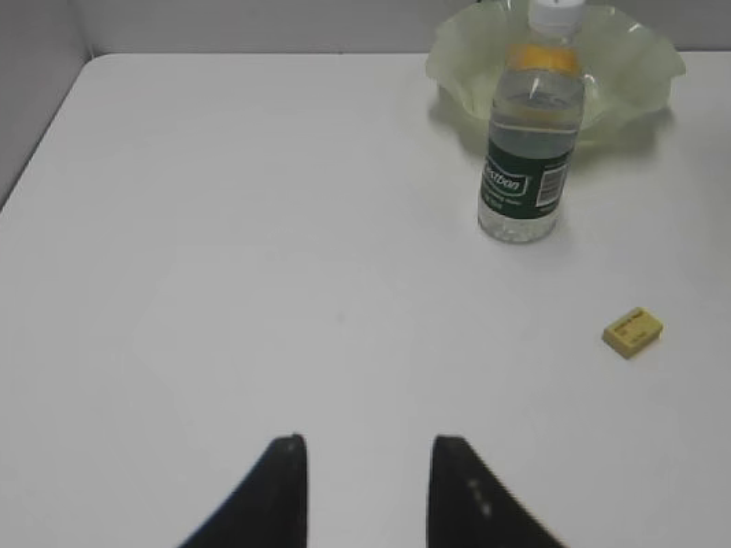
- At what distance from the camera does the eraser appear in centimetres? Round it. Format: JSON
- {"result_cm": 43}
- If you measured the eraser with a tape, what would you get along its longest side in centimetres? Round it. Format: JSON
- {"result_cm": 4}
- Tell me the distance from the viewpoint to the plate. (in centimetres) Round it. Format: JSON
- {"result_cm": 61}
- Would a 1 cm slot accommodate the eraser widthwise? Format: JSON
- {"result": false}
